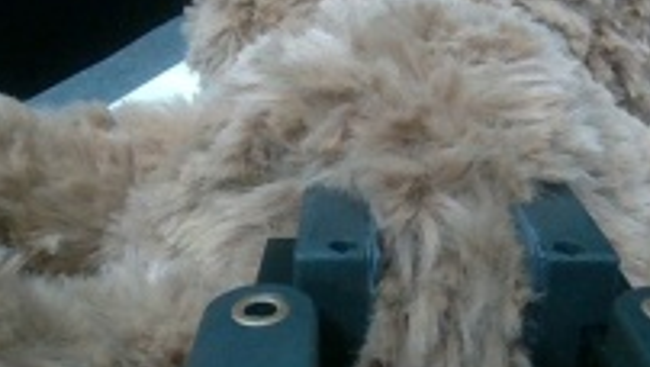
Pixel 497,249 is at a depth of 8.9 centimetres.
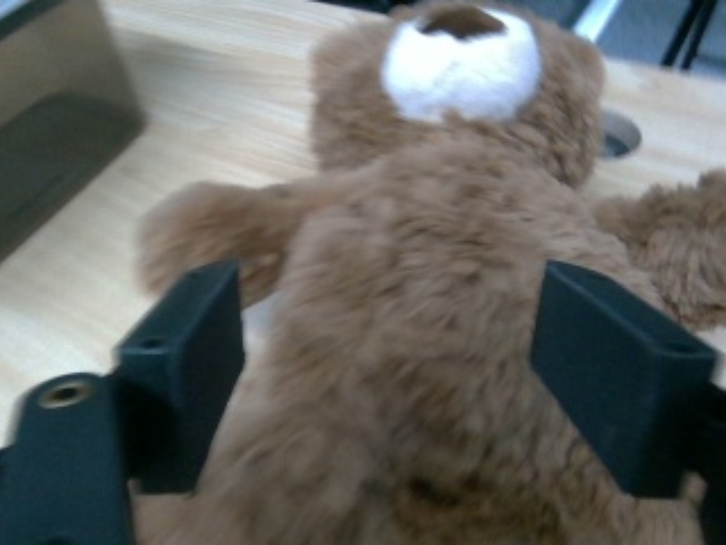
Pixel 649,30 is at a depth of 144.3 centimetres.
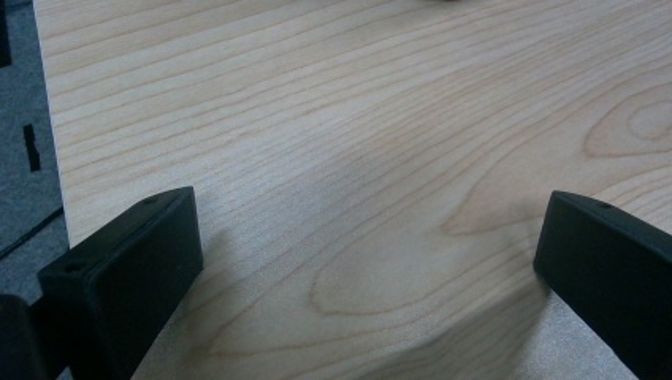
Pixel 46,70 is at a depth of 12.5 centimetres.
